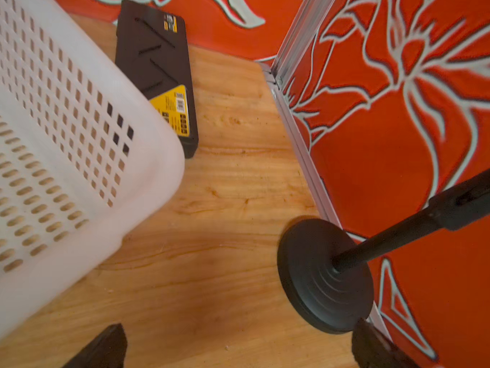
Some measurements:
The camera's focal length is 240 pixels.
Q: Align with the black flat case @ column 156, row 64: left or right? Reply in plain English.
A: Compared with the jaws, the black flat case @ column 156, row 64 is off to the left.
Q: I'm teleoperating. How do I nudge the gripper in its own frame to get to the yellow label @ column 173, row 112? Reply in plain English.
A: Measured from the fingertips in gripper coordinates, the yellow label @ column 173, row 112 lies 7.6 cm left, 4.9 cm up and 21.8 cm forward.
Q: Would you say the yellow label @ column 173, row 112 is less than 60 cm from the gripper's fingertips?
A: yes
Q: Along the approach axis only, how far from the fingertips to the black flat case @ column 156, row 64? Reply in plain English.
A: Ignoring sideways offset, the black flat case @ column 156, row 64 is ahead of the fingertips along the gripper's axis by 27.3 cm.
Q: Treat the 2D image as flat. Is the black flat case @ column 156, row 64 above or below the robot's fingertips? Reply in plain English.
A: The black flat case @ column 156, row 64 appears above the robot's fingertips in the 2D image.
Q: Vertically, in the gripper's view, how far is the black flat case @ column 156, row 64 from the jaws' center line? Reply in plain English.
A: To bring the jaws onto the black flat case @ column 156, row 64 vertically in the wrist view, the gripper should travel 9.4 cm up.
